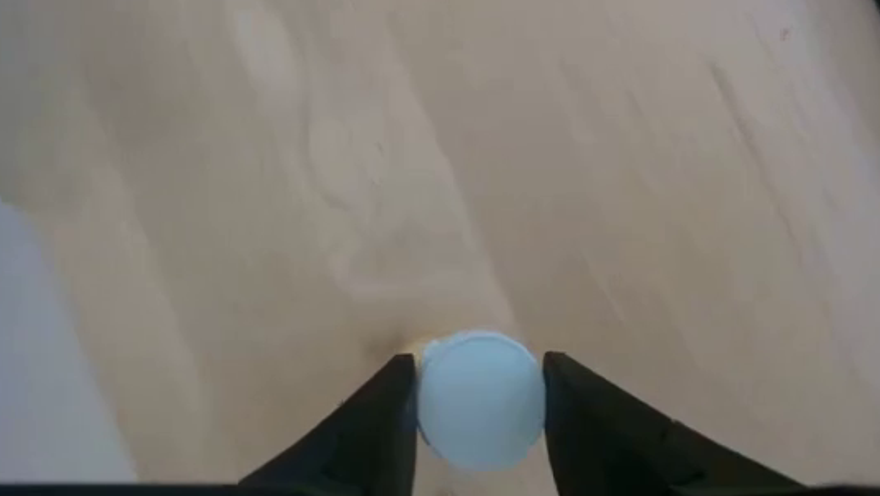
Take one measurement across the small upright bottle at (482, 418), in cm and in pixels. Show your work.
Real size ≈ 2.7 cm
Edge pixels: (478, 330), (485, 471)
Apparent size = sqrt((485 - 478)^2 + (471 - 330)^2) = 141 px
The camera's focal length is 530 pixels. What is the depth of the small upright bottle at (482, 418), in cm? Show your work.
Depth = focal length * real size / apparent size = 530 * 2.7 / 141 = 10.1 cm
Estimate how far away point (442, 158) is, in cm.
16.8
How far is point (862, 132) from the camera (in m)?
0.177
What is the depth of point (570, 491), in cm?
8.7
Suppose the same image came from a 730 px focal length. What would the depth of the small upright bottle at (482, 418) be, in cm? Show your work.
Depth = focal length * real size / apparent size = 730 * 2.7 / 141 = 14.0 cm
